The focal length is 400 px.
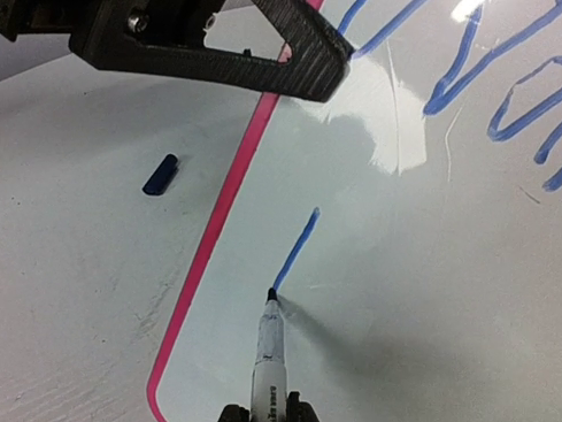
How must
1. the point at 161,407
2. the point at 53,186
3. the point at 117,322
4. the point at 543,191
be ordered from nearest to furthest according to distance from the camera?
1. the point at 543,191
2. the point at 161,407
3. the point at 117,322
4. the point at 53,186

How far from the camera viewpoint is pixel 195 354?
0.164 meters

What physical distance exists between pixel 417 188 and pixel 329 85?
4.0cm

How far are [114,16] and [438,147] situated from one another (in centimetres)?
10.5

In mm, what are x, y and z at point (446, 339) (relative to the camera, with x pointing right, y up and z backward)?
(55, -42, -118)

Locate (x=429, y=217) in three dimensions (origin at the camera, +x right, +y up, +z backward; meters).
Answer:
(0.045, -0.002, -0.113)

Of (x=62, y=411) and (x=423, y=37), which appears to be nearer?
(x=423, y=37)

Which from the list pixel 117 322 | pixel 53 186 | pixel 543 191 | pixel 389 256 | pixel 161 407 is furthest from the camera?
pixel 53 186

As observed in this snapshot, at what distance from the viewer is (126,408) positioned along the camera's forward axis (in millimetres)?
212

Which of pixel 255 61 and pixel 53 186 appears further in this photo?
pixel 53 186

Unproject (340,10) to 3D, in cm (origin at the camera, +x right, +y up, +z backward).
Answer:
(1.9, 6.2, -11.1)

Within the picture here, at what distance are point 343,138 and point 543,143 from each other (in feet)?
0.199

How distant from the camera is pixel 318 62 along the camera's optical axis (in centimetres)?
11.0

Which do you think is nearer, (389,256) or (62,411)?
(389,256)

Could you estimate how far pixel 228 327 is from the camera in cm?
15.3

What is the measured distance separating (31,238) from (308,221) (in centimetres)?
25.2

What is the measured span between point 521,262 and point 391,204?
45 mm

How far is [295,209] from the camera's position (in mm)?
131

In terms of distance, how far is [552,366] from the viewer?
0.103 metres

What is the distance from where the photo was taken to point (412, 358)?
125mm

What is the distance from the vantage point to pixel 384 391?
0.133 meters

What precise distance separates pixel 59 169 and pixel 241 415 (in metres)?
0.315

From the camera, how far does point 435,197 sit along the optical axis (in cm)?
11.2
